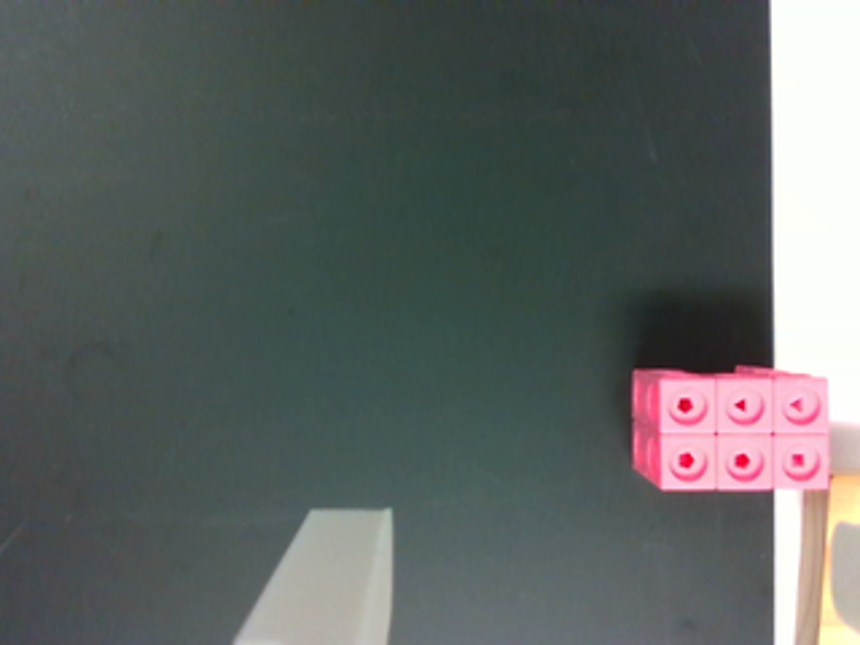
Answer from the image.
The pink block at (745, 455) width? Answer: roughly 18 millimeters
Depth of the pink block at (745, 455) from the viewer? Answer: Its depth is about 294 millimeters.
